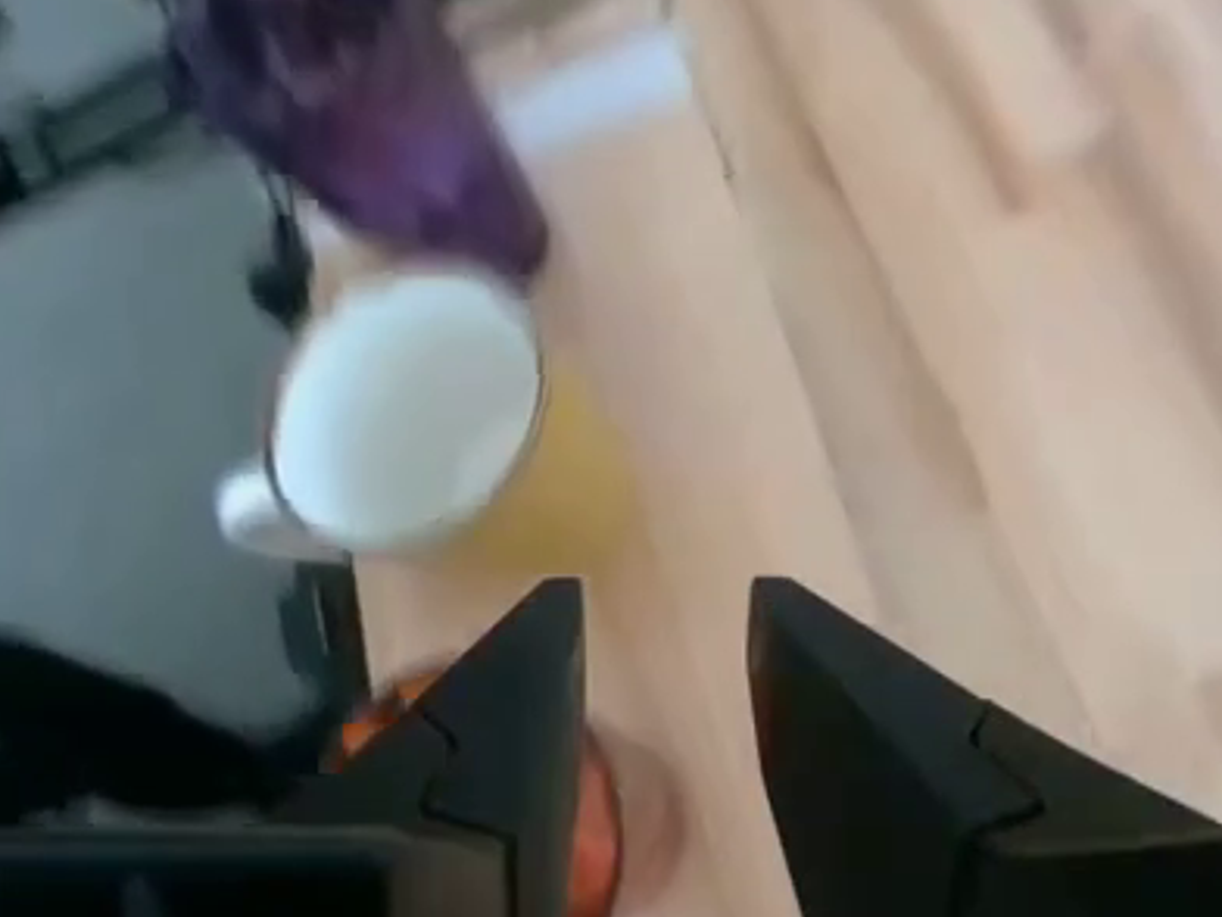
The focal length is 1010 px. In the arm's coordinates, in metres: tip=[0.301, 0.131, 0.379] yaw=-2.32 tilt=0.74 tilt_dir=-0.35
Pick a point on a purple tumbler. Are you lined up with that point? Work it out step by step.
Purple tumbler: at (344, 79)
Where the gripper would land if lowered straight down: (898, 739)
Error right in the image ≈ -0.139 m
Error up in the image ≈ 0.197 m
Image right, in the arm's axes = (cos(yaw), sin(yaw)) = (cos(-2.32), sin(-2.32)) = (-0.681, -0.732)
Image up, in the arm's axes = (-sin(yaw), cos(yaw)) = (0.732, -0.681)
Move = error right × image right + error up × image up = -0.139 × (-0.681, -0.732) + 0.197 × (0.732, -0.681) = (0.239, -0.032) m
Target = tip + move = (0.301, 0.131) + (0.239, -0.032) = (0.540, 0.099) m
Distance to move = √(0.239² + (-0.032)²) = 0.241 m
Lined up (within 0.02 m)? 0.241 ≥ 0.02, so no
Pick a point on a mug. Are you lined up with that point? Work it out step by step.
Mug: at (413, 422)
Where the gripper would land if lowered straight down: (898, 739)
Error right in the image ≈ -0.113 m
Error up in the image ≈ 0.081 m
Image right, in the arm's axes = (cos(yaw), sin(yaw)) = (cos(-2.32), sin(-2.32)) = (-0.681, -0.732)
Image up, in the arm's axes = (-sin(yaw), cos(yaw)) = (0.732, -0.681)
Move = error right × image right + error up × image up = -0.113 × (-0.681, -0.732) + 0.081 × (0.732, -0.681) = (0.136, 0.028) m
Target = tip + move = (0.301, 0.131) + (0.136, 0.028) = (0.437, 0.159) m
Distance to move = √(0.136² + 0.028²) = 0.139 m
Lined up (within 0.02 m)? 0.139 ≥ 0.02, so no
